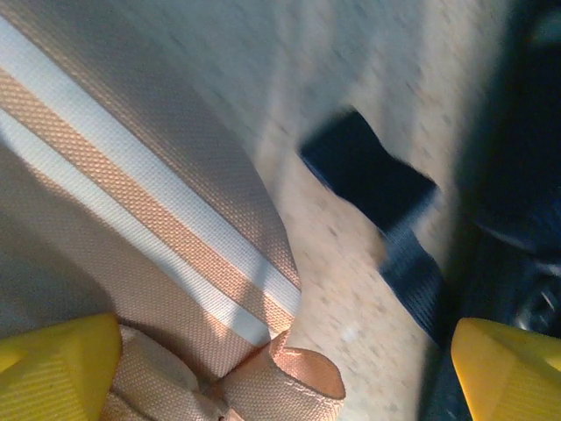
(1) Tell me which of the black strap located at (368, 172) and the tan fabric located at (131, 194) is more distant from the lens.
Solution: black strap
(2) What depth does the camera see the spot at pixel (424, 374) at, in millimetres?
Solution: 193
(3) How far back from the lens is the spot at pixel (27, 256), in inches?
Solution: 3.2
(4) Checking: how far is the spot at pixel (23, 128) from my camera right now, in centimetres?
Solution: 7.1
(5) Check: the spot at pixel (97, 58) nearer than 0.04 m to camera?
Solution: no
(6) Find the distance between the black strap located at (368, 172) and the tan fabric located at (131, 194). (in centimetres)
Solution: 7.3
